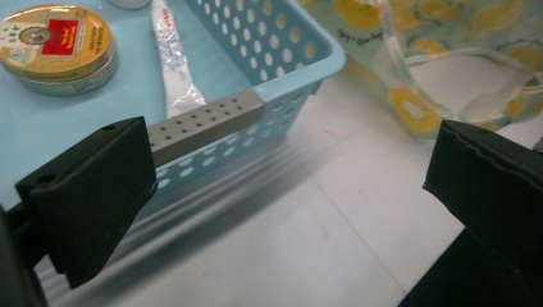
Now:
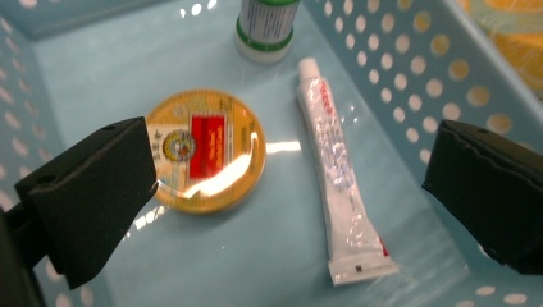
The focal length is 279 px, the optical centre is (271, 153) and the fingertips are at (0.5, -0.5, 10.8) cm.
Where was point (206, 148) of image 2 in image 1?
[60, 38]
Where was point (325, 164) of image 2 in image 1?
[162, 54]
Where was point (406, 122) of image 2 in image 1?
[230, 33]
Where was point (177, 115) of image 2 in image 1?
[36, 18]
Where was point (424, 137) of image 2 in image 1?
[243, 42]
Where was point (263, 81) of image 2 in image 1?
[126, 18]
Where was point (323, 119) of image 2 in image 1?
[163, 29]
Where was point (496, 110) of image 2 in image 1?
out of view
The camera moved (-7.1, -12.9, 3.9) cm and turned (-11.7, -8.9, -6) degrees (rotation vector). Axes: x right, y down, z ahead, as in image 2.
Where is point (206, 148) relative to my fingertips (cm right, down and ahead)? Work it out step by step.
Match in image 1: (60, 38)
Lens distortion: small
Corrected for the turn = (60, 38) rotated by (11.7, 8.9, 6) degrees = (118, -40)
Shift in y = -40 - 148 = -188 px
Pixels from centre = -40 - 153 = -193 px
Depth = (focal length * move down - pixels from centre * move ahead) / shift = (279 * (-12.9) - (-193) * 3.9) / (-188) = (-3599.1 - (-752.7)) / (-188) = -2846.4 / (-188) = 15.1 cm
Right of the camera = (x - centre x) * depth / focal length = (206 - 271) * 15.1 / 279 = -3.5 cm
Down from the camera = (y - centre y) * depth / focal length = (148 - 153) * 15.1 / 279 = -0.3 cm
Offset = (right, down, depth) - fingertips = (-3.5, -0.3, 15.1) - (0.5, -0.5, 10.8) = (-4.0, 0.2, 4.3) cm
If I closed now, would that point be between the fingertips? no
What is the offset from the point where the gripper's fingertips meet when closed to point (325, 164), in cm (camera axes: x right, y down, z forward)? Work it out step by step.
Match in image 1: (162, 54)
Lens distortion: small
Corrected for the turn = (162, 54) rotated by (11.7, 8.9, 6) degrees = (215, -19)
Shift in y = -19 - 164 = -183 px
Pixels from centre = -19 - 153 = -172 px
Depth = (focal length * move down - pixels from centre * move ahead) / shift = (279 * (-12.9) - (-172) * 3.9) / (-183) = (-3599.1 - (-670.8)) / (-183) = -2928.3 / (-183) = 16.0 cm
Right of the camera = (x - centre x) * depth / focal length = (325 - 271) * 16.0 / 279 = 3.1 cm
Down from the camera = (y - centre y) * depth / focal length = (164 - 153) * 16.0 / 279 = 0.6 cm
Offset = (right, down, depth) - fingertips = (3.1, 0.6, 16.0) - (0.5, -0.5, 10.8) = (2.6, 1.1, 5.2) cm
If I closed now, would that point be between the fingertips? no
